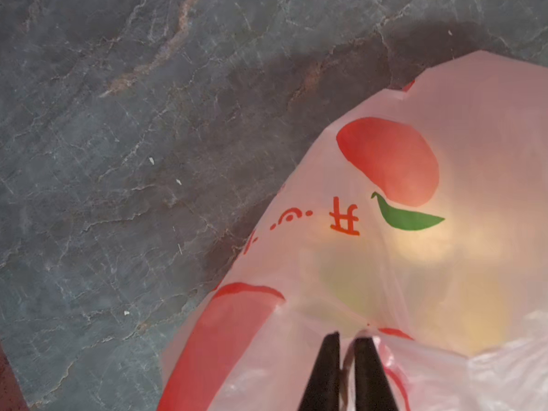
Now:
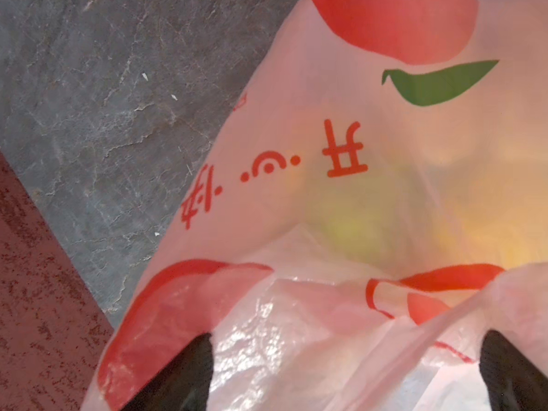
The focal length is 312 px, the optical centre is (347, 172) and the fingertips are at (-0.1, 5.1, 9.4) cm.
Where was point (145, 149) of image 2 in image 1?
[134, 226]
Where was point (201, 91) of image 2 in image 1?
[208, 179]
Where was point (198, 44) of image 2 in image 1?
[213, 141]
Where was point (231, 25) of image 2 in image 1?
[248, 130]
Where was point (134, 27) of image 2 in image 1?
[151, 118]
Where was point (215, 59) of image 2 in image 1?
[228, 154]
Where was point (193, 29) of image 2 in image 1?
[210, 128]
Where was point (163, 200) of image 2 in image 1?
[143, 278]
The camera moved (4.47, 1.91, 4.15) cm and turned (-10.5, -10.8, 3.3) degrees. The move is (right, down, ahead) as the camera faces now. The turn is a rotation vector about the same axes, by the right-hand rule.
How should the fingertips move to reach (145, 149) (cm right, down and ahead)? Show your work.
Match in image 1: (134, 226)
Lens distortion: small
Corrected for the turn = (134, 226) rotated by (10.5, 10.8, -3.3) degrees = (215, 175)
Shift in x = 215 - 145 = 70 px
Pixels from centre = 215 - 347 = -132 px
Depth = (focal length * move right - pixels from centre * move ahead) / shift = (312 * 4.47 - (-132) * 4.15) / 70 = (1394.64 - (-547.8)) / 70 = 1942.44 / 70 = 27.7 cm
Right of the camera = (x - centre x) * depth / focal length = (145 - 347) * 27.7 / 312 = -17.9 cm
Down from the camera = (y - centre y) * depth / focal length = (149 - 172) * 27.7 / 312 = -2.0 cm
From the fingertips = (right, down, depth) - fingertips = (-17.9, -2.0, 27.7) - (-0.1, 5.1, 9.4) = (-17.8, -7.1, 18.3) cm
Would closing now pinch that exact spot? no
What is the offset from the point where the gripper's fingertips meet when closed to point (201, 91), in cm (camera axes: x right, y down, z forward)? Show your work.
Match in image 1: (208, 179)
Lens distortion: small
Corrected for the turn = (208, 179) rotated by (10.5, 10.8, -3.3) degrees = (272, 129)
Shift in x = 272 - 201 = 71 px
Pixels from centre = 272 - 347 = -75 px
Depth = (focal length * move right - pixels from centre * move ahead) / shift = (312 * 4.47 - (-75) * 4.15) / 71 = (1394.64 - (-311.25)) / 71 = 1705.89 / 71 = 24.0 cm
Right of the camera ≈ -11.2 cm
Down from the camera ≈ -5.8 cm
From the fingertips = (right, down, depth) - fingertips = (-11.2, -5.8, 24.0) - (-0.1, 5.1, 9.4) = (-11.1, -10.9, 14.6) cm
Would closing now pinch that exact spot? no
